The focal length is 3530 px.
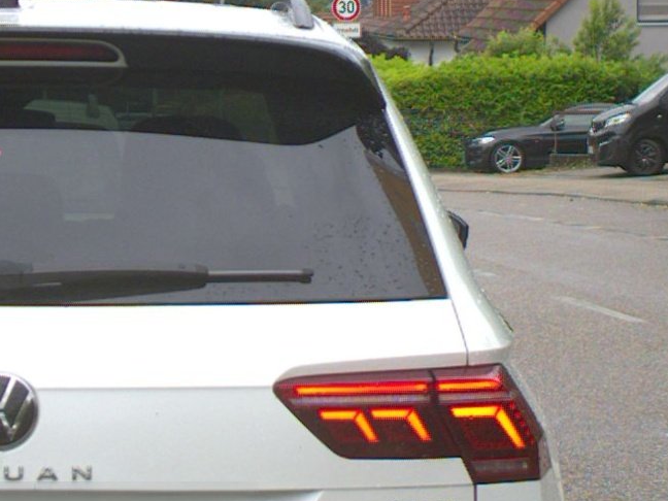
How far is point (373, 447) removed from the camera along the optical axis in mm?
4989

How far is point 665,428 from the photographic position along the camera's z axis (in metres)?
15.7

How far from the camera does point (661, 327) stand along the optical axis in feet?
72.2

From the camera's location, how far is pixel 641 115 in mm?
62688

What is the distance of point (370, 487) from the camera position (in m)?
4.99
